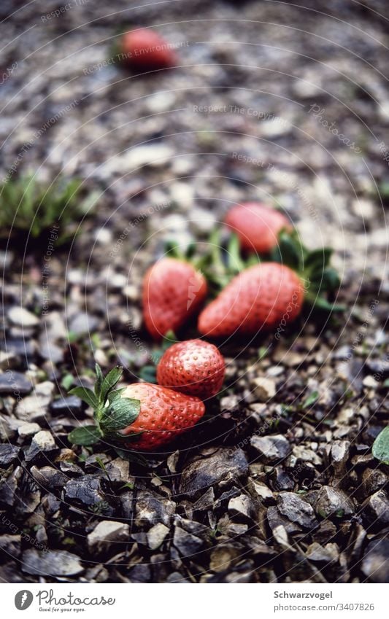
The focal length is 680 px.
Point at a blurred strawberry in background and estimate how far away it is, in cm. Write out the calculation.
Pixel: (146, 50)
Endpoints: (120, 43), (176, 59)
Apparent size = √((176 - 120)² + (59 - 43)²) = 58 px
True size ≈ 3.5 cm
Distance from the camera = focal length × true size / apparent size = 680 × 3.5 / 58 = 41.0 cm
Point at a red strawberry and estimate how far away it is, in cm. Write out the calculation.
Pixel: (254, 302)
Endpoints: (198, 327), (301, 280)
Apparent size = √((301 - 198)² + (327 - 280)²) = 113 px
True size ≈ 4.8 cm
Distance from the camera = focal length × true size / apparent size = 680 × 4.8 / 113 = 28.9 cm
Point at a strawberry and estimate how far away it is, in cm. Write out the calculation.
Pixel: (135, 413)
Endpoints: (71, 391), (202, 415)
Apparent size = √((202 - 71)² + (415 - 391)²) = 133 px
True size ≈ 5.0 cm
Distance from the camera = focal length × true size / apparent size = 680 × 5.0 / 133 = 25.6 cm
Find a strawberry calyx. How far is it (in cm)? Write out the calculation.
Pixel: (309, 270)
Endpoints: (280, 231), (341, 310)
Apparent size = √((341 - 280)² + (310 - 231)²) = 100 px
True size ≈ 4.5 cm
Distance from the camera = focal length × true size / apparent size = 680 × 4.5 / 100 = 30.6 cm
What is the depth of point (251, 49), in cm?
41.4
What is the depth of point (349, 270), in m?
0.33
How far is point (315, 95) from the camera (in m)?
0.39
